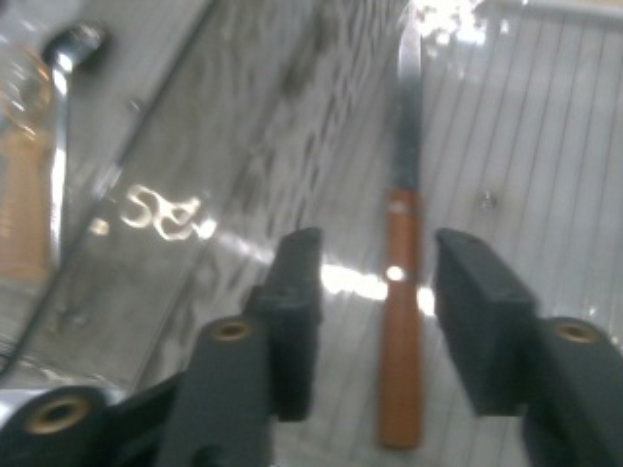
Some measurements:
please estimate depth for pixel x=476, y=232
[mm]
181 mm
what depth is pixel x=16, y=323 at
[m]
0.200 m
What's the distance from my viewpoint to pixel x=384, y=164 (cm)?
19.9 cm
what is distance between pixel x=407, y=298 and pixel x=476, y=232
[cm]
4.3 cm
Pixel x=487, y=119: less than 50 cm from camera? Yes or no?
yes
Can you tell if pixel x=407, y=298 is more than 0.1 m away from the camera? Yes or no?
yes
